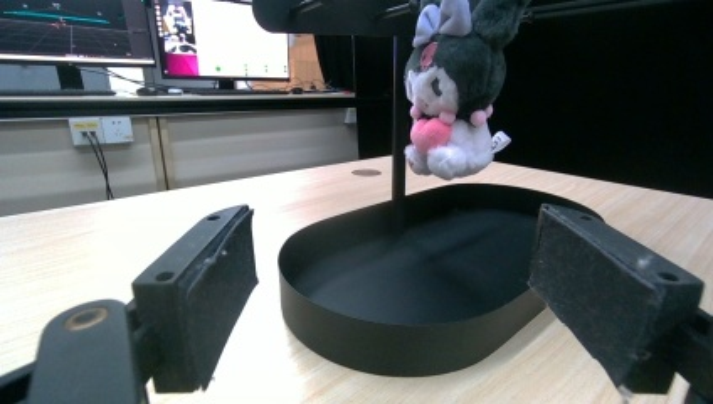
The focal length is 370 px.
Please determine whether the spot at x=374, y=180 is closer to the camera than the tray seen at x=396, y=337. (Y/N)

N

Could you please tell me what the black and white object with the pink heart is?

A plush toy

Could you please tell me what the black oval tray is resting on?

The black oval tray is resting on a light wooden table.

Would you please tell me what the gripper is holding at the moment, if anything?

The gripper is not holding anything; its jaws are open.

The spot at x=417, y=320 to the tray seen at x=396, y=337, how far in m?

0.052 m

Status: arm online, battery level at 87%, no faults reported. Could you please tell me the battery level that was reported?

87%

